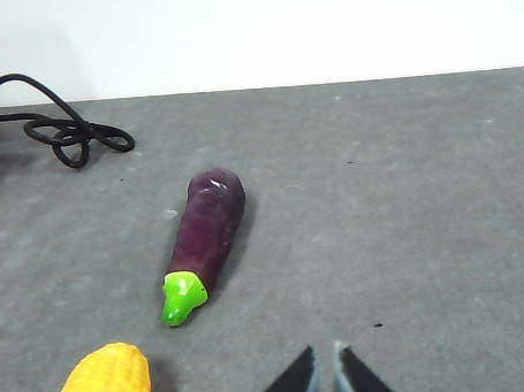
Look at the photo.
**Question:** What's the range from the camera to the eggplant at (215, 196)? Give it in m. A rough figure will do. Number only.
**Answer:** 0.38

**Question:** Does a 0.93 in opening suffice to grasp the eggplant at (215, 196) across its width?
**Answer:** no

